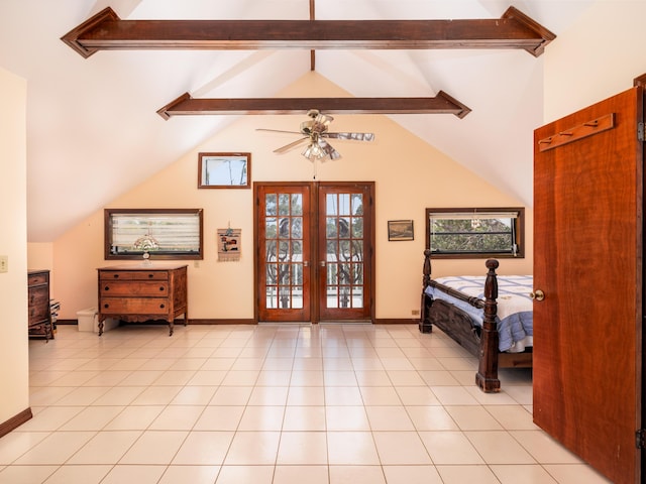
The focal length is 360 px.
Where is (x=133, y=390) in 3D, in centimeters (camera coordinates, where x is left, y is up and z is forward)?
(166, -131, 316)

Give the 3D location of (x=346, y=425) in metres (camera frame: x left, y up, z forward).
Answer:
(-0.17, -1.31, 2.58)

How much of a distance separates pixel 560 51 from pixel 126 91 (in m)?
3.58

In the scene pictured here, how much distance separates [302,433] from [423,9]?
349 centimetres

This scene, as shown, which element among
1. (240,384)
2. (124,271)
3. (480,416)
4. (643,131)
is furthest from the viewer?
(124,271)

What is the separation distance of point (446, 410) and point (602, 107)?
2273 mm

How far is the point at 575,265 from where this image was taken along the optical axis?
213 cm

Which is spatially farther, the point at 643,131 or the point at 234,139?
the point at 234,139

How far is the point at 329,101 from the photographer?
13.7ft

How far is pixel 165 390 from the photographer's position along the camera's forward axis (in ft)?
10.4

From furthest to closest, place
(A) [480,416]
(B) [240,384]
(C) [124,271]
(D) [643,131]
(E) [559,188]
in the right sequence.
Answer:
1. (C) [124,271]
2. (B) [240,384]
3. (A) [480,416]
4. (E) [559,188]
5. (D) [643,131]

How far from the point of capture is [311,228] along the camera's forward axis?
18.1 feet

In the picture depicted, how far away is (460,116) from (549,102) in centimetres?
172

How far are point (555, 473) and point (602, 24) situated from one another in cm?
261

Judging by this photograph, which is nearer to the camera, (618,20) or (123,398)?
(618,20)

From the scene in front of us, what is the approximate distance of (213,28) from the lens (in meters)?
2.67

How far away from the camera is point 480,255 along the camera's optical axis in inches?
219

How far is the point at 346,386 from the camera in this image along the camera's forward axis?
10.6 ft

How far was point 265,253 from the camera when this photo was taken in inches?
218

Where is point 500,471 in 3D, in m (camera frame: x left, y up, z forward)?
(-1.03, -1.33, 2.09)

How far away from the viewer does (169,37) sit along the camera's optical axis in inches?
104

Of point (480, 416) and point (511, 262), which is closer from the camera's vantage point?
point (480, 416)

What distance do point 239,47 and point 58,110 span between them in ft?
5.45
